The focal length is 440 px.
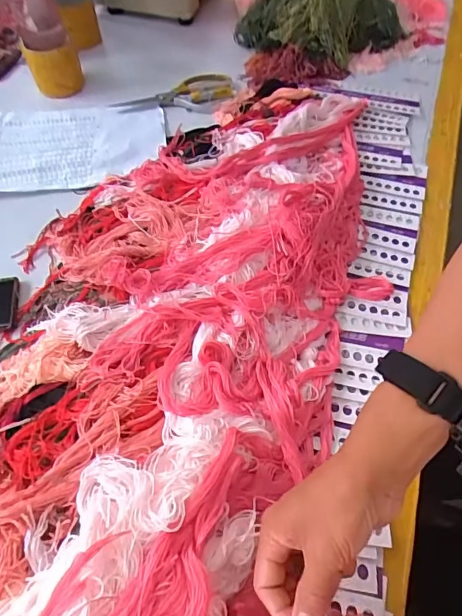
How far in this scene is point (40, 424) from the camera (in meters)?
0.416

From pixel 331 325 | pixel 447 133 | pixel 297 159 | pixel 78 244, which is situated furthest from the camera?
pixel 447 133

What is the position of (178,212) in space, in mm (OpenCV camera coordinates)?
(-68, -124, 569)

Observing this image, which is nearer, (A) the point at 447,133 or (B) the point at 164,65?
(A) the point at 447,133

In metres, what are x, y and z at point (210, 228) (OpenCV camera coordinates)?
(-0.026, -0.100, 0.547)

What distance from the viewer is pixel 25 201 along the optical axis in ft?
2.188

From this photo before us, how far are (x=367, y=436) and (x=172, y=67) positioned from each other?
3.251 ft

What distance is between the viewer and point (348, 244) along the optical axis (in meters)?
0.585

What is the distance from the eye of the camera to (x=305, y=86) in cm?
81.4

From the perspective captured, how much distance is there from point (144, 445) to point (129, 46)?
0.954 metres

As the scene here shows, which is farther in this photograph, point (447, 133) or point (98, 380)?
point (447, 133)

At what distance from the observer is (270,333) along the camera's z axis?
1.579ft

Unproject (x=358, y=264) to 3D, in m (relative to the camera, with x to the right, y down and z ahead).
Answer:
(0.168, -0.057, 0.576)

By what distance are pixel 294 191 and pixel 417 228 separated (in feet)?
0.634

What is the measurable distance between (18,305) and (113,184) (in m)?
0.210

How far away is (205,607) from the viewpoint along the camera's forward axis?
1.026 feet

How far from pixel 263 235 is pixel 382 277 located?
16.8 cm

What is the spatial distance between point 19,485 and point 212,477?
0.163 m

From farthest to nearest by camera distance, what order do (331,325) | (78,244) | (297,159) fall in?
(297,159) → (78,244) → (331,325)

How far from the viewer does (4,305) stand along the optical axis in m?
0.552

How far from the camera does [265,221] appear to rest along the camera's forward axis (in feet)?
1.778

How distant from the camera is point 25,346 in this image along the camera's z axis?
50.6cm

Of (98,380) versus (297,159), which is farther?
(297,159)
